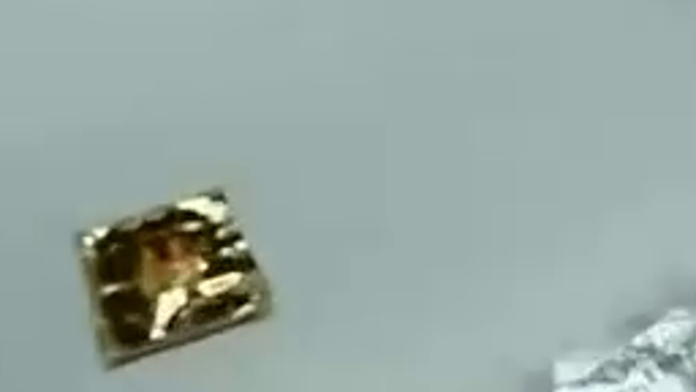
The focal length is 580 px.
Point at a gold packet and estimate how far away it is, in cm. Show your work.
Location: (175, 279)
Edge pixels: (91, 301), (251, 248)
Size in pixels = √((251 - 91)² + (301 - 248)²) = 169 px
Actual size ≈ 6.5 cm
Depth = focal length × actual size / size in pixels = 580 × 6.5 / 169 = 22.3 cm
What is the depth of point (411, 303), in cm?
20.8
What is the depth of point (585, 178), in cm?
26.0
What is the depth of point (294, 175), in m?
0.25
